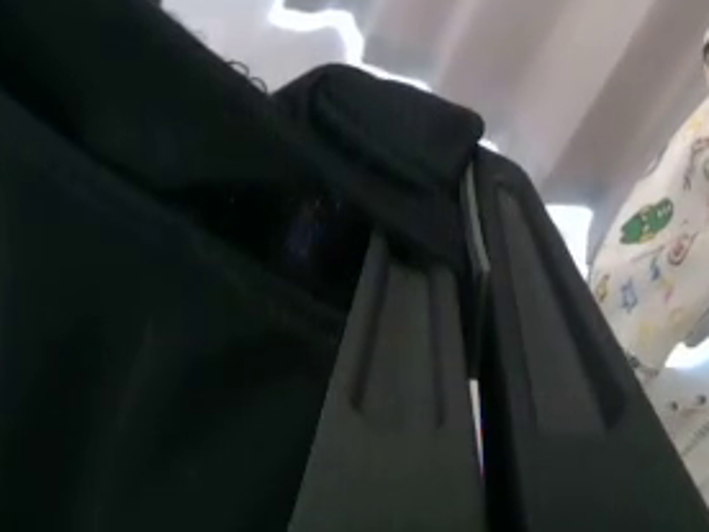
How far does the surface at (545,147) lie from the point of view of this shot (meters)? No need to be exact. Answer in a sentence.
Its depth is about 1.4 m.

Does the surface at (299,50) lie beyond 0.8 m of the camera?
Yep

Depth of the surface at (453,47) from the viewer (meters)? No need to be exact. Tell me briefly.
Estimated at 1.5 m.

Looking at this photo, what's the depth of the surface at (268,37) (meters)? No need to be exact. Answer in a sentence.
It's about 1.6 m away.

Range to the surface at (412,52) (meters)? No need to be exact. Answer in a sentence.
It's roughly 1.6 m from the lens.

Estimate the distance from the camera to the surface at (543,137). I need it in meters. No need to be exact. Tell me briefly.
Estimated at 1.4 m.

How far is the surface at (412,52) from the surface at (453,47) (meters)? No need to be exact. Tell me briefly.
Straight line: 0.1 m.

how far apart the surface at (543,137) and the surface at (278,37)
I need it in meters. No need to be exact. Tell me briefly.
Approximately 0.6 m.

